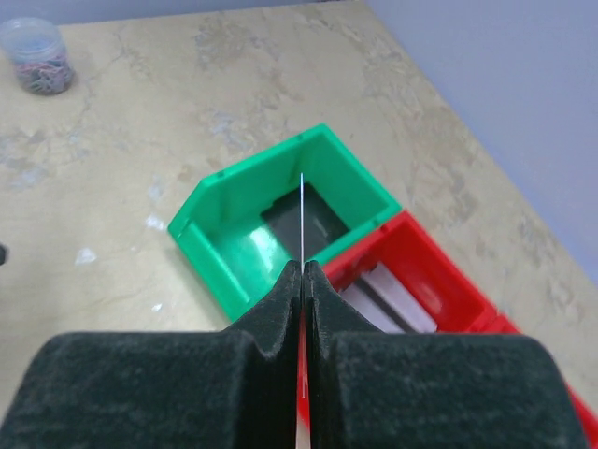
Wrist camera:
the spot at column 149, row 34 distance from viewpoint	496 millimetres.
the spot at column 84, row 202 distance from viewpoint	364 millimetres.
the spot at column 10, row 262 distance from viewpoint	323 millimetres.
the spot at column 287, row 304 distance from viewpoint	97 millimetres.
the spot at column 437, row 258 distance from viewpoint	325 millimetres.
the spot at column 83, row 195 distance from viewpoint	367 millimetres.
